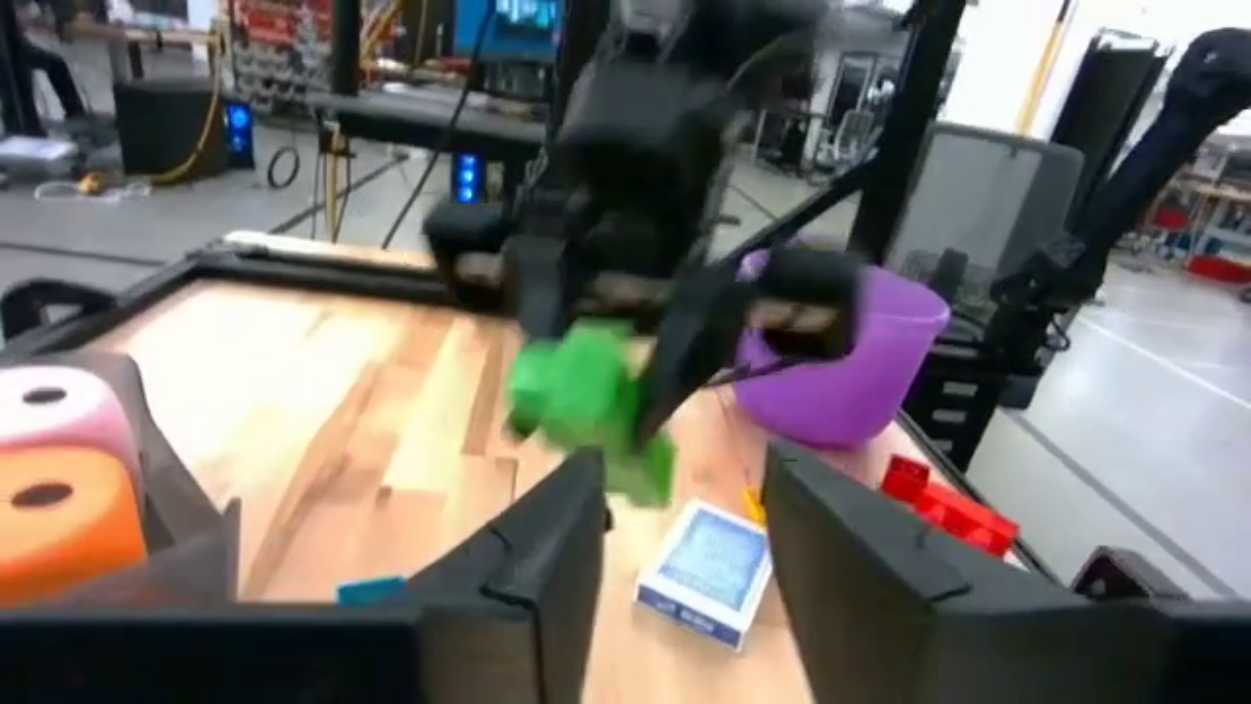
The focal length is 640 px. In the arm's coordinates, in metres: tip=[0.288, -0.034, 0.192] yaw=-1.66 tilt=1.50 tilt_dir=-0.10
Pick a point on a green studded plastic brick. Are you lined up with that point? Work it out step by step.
Green studded plastic brick: at (571, 382)
Spot straight below the gripper: below the image
Offset right in the image ≈ -0.024 m
Offset up in the image ≈ 0.091 m
Image right, in the arm's axes = (cos(yaw), sin(yaw)) = (cos(-1.66), sin(-1.66)) = (-0.089, -0.996)
Image up, in the arm's axes = (-sin(yaw), cos(yaw)) = (0.996, -0.089)
Move = offset right × image right + offset up × image up = -0.024 × (-0.089, -0.996) + 0.091 × (0.996, -0.089) = (0.093, 0.016) m
Goal = tip + move = (0.288, -0.034) + (0.093, 0.016) = (0.381, -0.018) m
Length of the move = √(0.093² + 0.016²) = 0.094 m
Lined up (within 0.02 m)? 0.094 ≥ 0.02, so no
